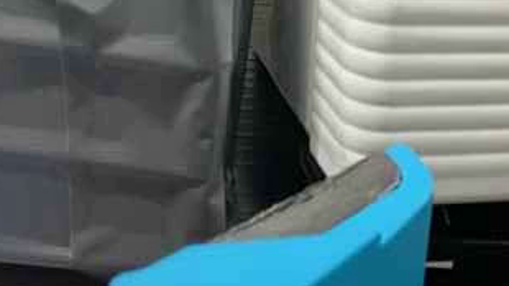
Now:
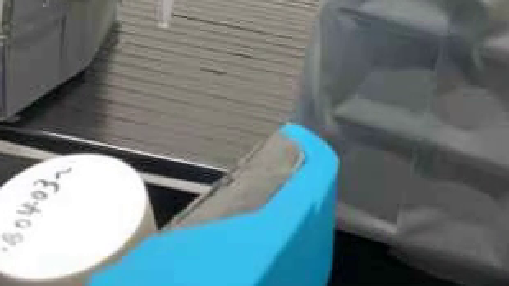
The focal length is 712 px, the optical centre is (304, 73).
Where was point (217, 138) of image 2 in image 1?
out of view
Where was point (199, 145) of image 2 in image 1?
out of view
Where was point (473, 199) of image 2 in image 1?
[138, 208]
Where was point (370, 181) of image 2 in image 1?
[31, 208]
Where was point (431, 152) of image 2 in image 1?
[83, 168]
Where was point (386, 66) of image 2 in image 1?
[13, 88]
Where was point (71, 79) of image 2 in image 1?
out of view
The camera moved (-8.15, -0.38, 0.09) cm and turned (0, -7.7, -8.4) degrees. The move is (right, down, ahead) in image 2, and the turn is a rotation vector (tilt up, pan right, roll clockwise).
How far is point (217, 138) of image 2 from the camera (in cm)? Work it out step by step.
Match in image 1: out of view, so can't triangulate
Depth: about 30.2 cm
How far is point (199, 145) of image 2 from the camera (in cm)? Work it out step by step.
Match in image 1: out of view, so can't triangulate
Depth: about 29.5 cm
